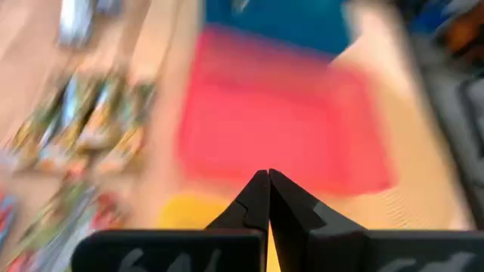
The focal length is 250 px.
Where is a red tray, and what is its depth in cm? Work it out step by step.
Position in the image: (280, 115)
Edges: (187, 97), (379, 136)
Apparent span = √((379 − 187)² + (136 − 97)²) = 196 px
True span ≈ 25.8 cm
Depth = focal length × true span / apparent span = 250 × 25.8 / 196 = 32.9 cm
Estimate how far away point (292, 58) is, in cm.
35.9
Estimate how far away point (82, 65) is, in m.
0.312
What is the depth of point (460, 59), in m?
2.328
